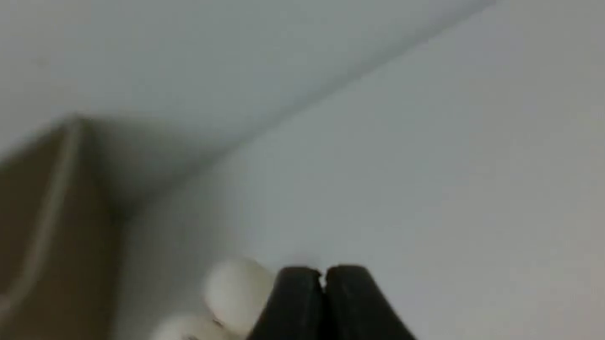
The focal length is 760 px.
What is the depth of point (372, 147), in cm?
52.2
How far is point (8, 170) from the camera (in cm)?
59.0
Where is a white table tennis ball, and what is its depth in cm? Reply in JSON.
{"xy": [240, 279], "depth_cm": 41.8}
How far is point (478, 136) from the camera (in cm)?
46.8
